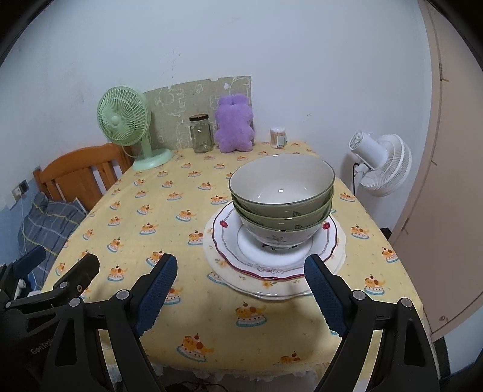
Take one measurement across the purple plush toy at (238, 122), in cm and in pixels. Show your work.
Real size ≈ 11.8 cm
Opposite edges: (217, 124), (251, 122)
Size in the image = √((251 - 217)² + (124 - 122)²) = 34 px
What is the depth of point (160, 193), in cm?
45.0
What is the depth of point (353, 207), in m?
0.354
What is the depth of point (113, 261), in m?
0.274
